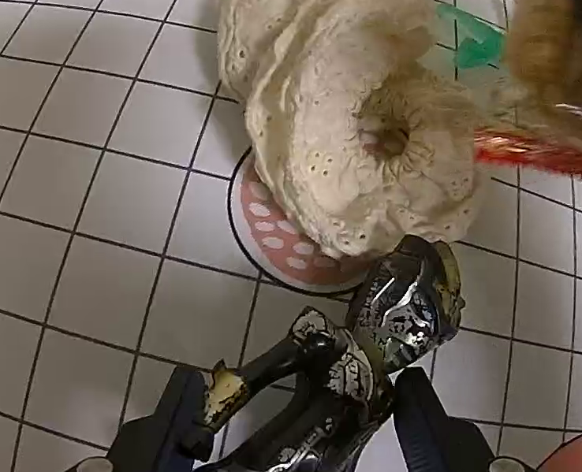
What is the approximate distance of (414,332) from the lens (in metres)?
0.110

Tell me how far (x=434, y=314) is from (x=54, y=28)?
18.0 cm

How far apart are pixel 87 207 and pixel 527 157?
0.134 m

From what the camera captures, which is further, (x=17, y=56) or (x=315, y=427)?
(x=17, y=56)

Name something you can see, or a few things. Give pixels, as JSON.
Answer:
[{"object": "cream crocheted lace scrunchie", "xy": [345, 108]}]

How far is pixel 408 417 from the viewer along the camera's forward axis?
9.9cm

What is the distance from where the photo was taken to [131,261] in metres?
0.148

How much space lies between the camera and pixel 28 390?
130 millimetres

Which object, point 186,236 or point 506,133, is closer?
point 506,133

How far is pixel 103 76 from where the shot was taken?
0.168 m

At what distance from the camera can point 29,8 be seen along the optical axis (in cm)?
17.3

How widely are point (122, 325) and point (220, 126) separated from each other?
0.077m

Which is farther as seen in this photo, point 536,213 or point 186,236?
point 536,213

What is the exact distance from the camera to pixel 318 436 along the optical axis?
98 millimetres

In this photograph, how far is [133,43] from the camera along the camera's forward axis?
17.4 cm

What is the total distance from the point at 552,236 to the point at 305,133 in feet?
0.366

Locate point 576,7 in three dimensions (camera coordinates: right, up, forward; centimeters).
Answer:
(5.7, 4.7, 7.7)

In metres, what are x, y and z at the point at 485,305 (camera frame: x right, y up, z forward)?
(0.070, -0.025, 0.164)
